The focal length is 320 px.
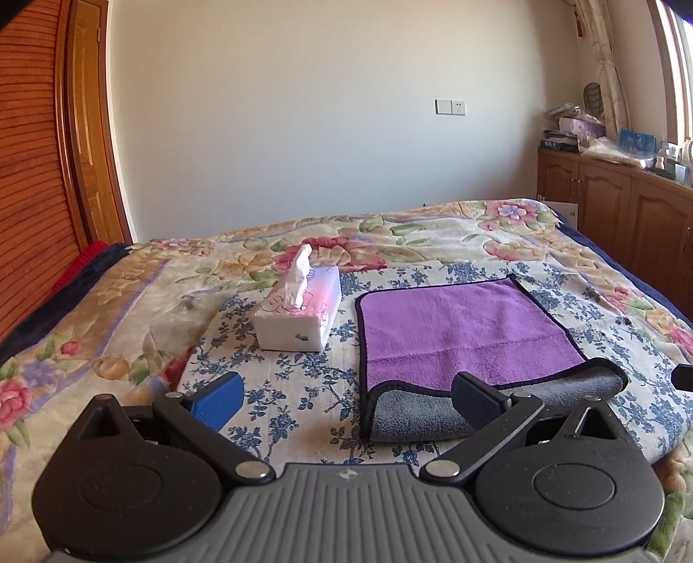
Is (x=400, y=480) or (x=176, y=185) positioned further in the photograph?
(x=176, y=185)

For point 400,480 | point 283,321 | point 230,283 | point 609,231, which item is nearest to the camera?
point 400,480

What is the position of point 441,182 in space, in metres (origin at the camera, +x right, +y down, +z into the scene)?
(0.495, -0.633, 1.611)

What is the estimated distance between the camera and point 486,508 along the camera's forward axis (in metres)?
0.046

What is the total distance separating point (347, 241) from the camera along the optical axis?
2.652 ft

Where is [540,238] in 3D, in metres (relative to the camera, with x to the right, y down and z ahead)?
(0.523, -0.169, 0.762)

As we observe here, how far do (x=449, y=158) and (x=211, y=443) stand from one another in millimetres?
1773

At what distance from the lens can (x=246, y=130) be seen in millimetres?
1412

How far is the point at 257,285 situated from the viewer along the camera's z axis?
0.602m

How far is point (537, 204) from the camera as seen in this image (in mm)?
927

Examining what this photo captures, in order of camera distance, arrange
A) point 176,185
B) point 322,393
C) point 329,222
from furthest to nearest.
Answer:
point 176,185 → point 329,222 → point 322,393

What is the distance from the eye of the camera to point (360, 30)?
1.196m

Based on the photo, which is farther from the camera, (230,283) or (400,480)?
(230,283)

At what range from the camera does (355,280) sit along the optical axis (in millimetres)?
568

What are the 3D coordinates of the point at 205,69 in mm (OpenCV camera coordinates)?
(-741, -1179, 1216)

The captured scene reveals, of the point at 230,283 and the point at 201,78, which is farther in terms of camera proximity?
the point at 201,78

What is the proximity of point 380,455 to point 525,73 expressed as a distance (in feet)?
6.601

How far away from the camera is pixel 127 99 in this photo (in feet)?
3.963

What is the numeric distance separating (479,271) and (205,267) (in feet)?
2.037

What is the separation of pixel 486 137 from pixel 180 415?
1.863 m

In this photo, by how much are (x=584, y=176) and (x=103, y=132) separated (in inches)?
98.66

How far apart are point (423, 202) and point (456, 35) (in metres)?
1.003

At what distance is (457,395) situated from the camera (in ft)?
0.423
